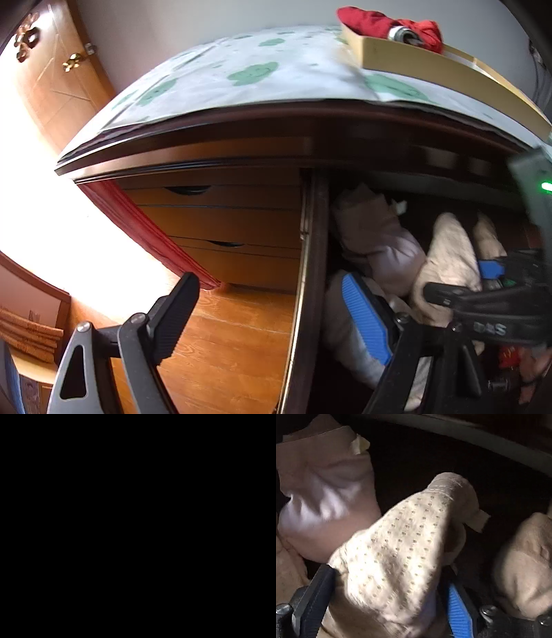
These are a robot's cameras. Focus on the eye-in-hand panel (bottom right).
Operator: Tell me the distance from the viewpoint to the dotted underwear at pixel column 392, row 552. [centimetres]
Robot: 8.8 centimetres
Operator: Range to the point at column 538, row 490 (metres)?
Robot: 0.148 metres
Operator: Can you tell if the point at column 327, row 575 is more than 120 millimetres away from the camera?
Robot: no
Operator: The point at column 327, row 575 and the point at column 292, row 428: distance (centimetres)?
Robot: 12.2 centimetres
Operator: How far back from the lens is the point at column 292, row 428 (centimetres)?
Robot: 13.0 centimetres
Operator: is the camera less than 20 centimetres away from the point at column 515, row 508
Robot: yes
